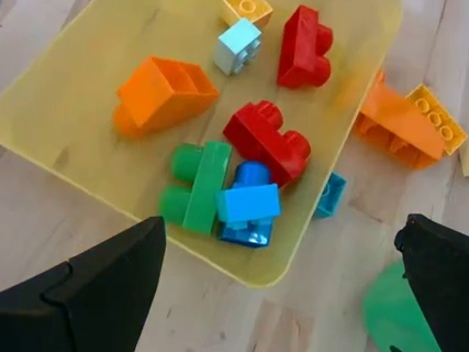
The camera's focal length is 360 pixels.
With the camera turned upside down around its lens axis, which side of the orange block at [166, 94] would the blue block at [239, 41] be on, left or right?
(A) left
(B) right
A

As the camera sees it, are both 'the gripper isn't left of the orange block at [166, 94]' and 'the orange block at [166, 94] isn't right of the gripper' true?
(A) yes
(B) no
A

